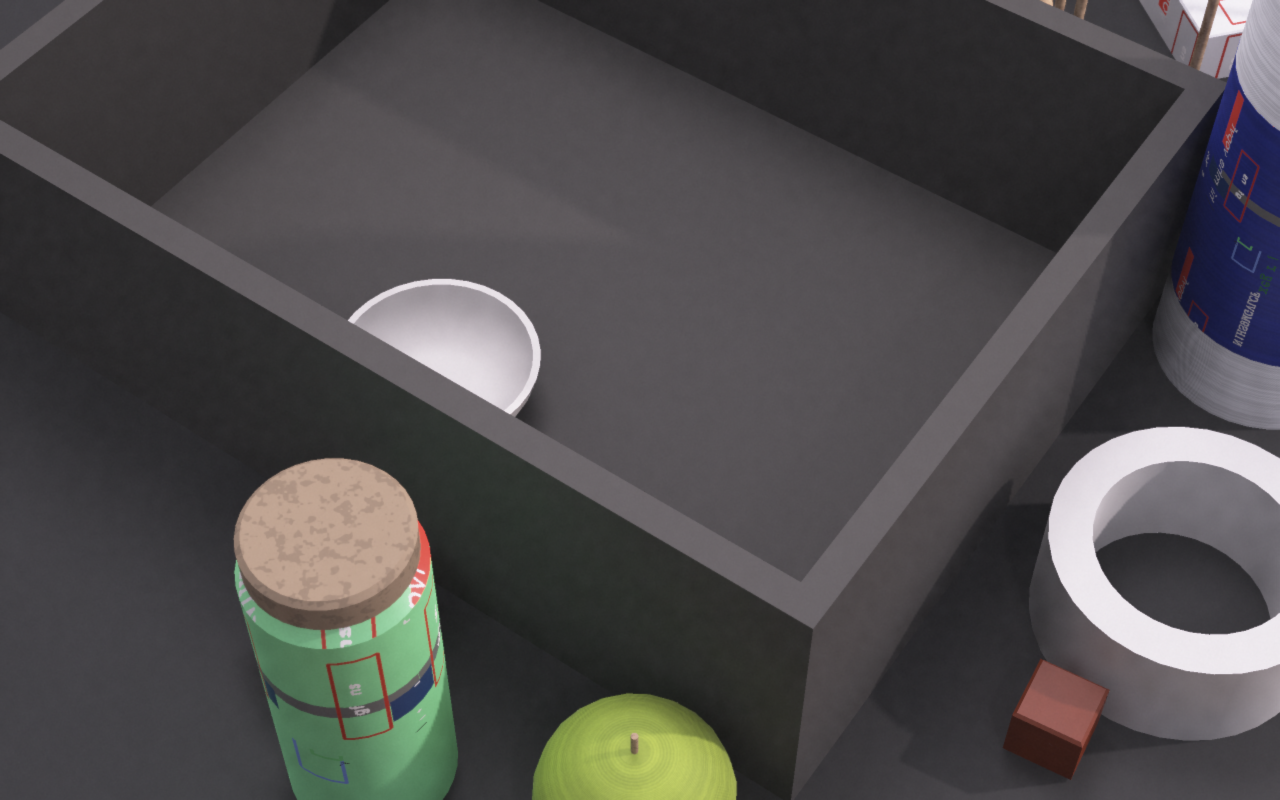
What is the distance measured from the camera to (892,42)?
0.880 m

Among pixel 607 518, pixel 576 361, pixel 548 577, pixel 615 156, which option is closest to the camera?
pixel 607 518

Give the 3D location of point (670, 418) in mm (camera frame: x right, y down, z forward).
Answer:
(12, 8, 851)

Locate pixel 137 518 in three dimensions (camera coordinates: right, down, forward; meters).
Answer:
(-0.199, 0.047, 0.824)

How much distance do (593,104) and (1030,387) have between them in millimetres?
292

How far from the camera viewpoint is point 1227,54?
96.5cm

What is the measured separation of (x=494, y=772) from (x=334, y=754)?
0.086 meters

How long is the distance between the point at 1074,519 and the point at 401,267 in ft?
1.024

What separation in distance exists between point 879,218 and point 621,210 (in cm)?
11.4

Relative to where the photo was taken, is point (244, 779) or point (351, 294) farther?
point (351, 294)

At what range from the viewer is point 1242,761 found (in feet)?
2.491

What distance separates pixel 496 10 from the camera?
1.001 meters

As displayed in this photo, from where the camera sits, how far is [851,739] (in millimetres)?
765

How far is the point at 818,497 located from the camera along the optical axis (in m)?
0.827

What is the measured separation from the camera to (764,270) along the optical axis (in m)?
0.900

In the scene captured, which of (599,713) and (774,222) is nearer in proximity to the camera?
(599,713)

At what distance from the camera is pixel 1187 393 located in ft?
2.822
